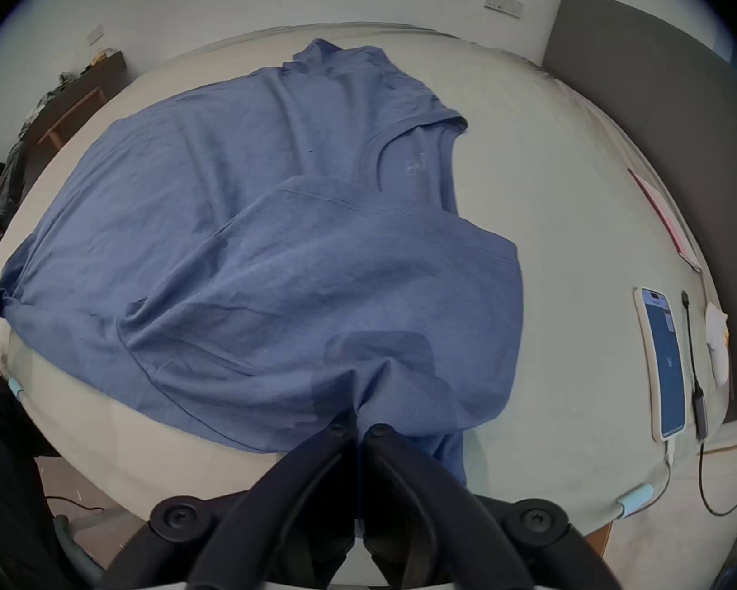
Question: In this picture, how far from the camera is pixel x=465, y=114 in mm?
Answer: 257

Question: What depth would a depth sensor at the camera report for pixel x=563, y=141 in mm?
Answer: 271

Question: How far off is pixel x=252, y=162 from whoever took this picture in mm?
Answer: 203

